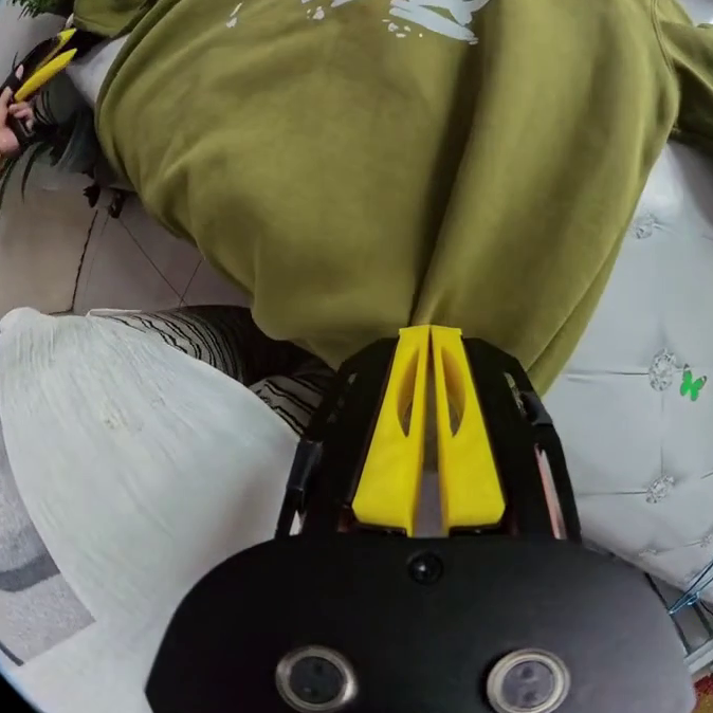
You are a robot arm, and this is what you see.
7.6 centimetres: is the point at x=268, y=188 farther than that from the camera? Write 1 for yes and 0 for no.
1
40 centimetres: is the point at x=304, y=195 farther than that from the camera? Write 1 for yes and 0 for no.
0
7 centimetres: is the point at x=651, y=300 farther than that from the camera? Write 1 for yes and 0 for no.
1
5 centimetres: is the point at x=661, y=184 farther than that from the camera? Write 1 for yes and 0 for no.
1
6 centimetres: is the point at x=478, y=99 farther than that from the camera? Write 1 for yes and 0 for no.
1
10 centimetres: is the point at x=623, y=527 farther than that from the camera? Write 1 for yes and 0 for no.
1
